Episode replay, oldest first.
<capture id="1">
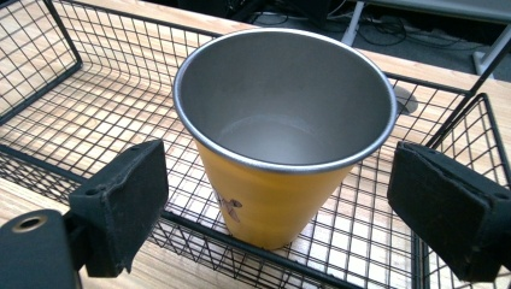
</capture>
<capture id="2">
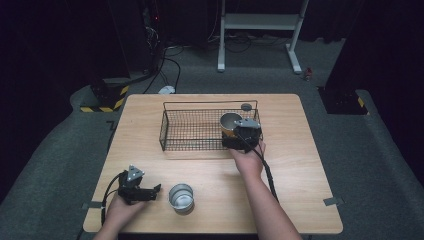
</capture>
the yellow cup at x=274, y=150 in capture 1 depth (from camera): 15 cm.
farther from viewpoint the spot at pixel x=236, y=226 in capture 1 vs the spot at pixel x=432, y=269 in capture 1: The spot at pixel x=432, y=269 in capture 1.
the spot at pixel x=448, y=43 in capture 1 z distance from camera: 157 cm.
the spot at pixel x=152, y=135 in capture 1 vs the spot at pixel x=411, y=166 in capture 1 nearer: The spot at pixel x=411, y=166 in capture 1.
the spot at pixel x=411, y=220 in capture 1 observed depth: 8 cm.
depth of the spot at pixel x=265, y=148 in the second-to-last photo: 15 cm.
